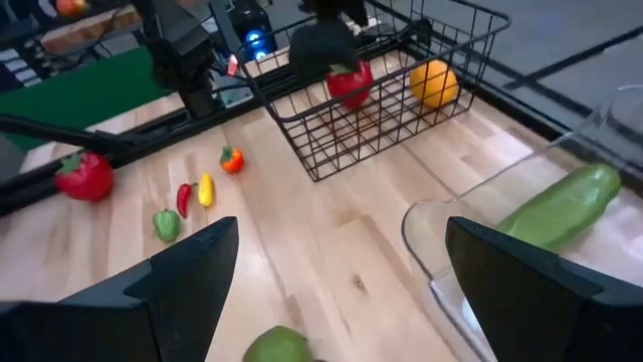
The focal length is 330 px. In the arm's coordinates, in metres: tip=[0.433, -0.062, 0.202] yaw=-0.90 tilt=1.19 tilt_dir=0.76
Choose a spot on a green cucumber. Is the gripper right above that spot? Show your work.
Green cucumber: at (564, 210)
Spot straight below the gripper: below the picture
Error right in the picture: about 0.159 m
Error up in the picture: about 0.111 m
Picture right, in the arm's axes = (cos(yaw), sin(yaw)) = (cos(-0.90), sin(-0.90)) = (0.622, -0.783)
Picture up, in the arm's axes = (-sin(yaw), cos(yaw)) = (0.783, 0.622)
Move = error right * picture right + error up * picture up = 0.159 * (0.622, -0.783) + 0.111 * (0.783, 0.622) = (0.186, -0.055) m
Goal = tip + move = (0.433, -0.062) + (0.186, -0.055) = (0.619, -0.117) m
Distance to move = sqrt(0.186^2 + (-0.055)^2) = 0.194 m
Lined up (within 0.02 m)? 0.194 >= 0.02, so no
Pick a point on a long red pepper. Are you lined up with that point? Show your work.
Long red pepper: at (184, 192)
Spot straight below the gripper: below the picture
Error right in the picture: about -0.239 m
Error up in the picture: about 0.242 m
Picture right, in the arm's axes = (cos(yaw), sin(yaw)) = (cos(-0.90), sin(-0.90)) = (0.622, -0.783)
Picture up, in the arm's axes = (-sin(yaw), cos(yaw)) = (0.783, 0.622)
Move = error right * picture right + error up * picture up = -0.239 * (0.622, -0.783) + 0.242 * (0.783, 0.622) = (0.041, 0.338) m
Goal = tip + move = (0.433, -0.062) + (0.041, 0.338) = (0.474, 0.276) m
Distance to move = sqrt(0.041^2 + 0.338^2) = 0.340 m
Lined up (within 0.02 m)? 0.340 >= 0.02, so no
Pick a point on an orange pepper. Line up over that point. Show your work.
Orange pepper: at (231, 161)
Spot straight below the gripper: below the picture
Error right in the picture: about -0.173 m
Error up in the picture: about 0.275 m
Picture right, in the arm's axes = (cos(yaw), sin(yaw)) = (cos(-0.90), sin(-0.90)) = (0.622, -0.783)
Picture up, in the arm's axes = (-sin(yaw), cos(yaw)) = (0.783, 0.622)
Move = error right * picture right + error up * picture up = -0.173 * (0.622, -0.783) + 0.275 * (0.783, 0.622) = (0.108, 0.307) m
Goal = tip + move = (0.433, -0.062) + (0.108, 0.307) = (0.541, 0.245) m
Distance to move = sqrt(0.108^2 + 0.307^2) = 0.325 m
Already lined up (within 0.02 m)? 0.325 >= 0.02, so no
